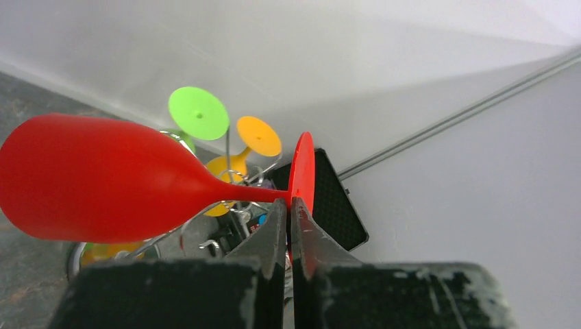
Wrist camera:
Q: What's the z-distance of pixel [72, 71] from the camera?
A: 22.6 inches.
Q: Distance of pixel [215, 83] from the lens?
A: 26.4 inches.
Q: Which one is more in the foreground, pixel [136, 67] or pixel [66, 174]?
A: Pixel [66, 174].
